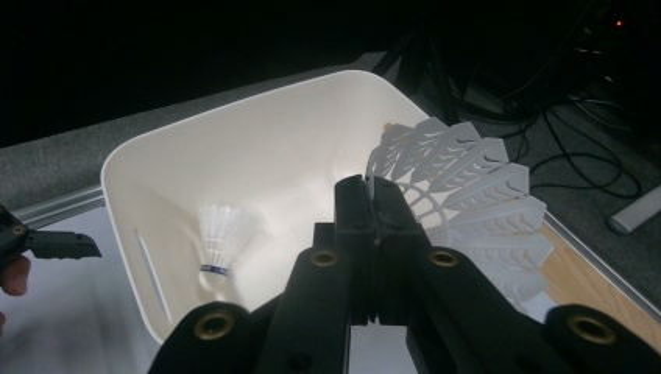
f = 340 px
What's the depth to pixel (x=448, y=61) (metres)? 1.43 m
What's the depth to pixel (x=91, y=50) (metres)? 1.01 m
What's the depth to pixel (x=555, y=42) (metres)? 1.16 m
What's the depth to pixel (x=516, y=94) (metres)? 1.36 m
What's the depth to pixel (x=415, y=100) (metres)? 1.59 m
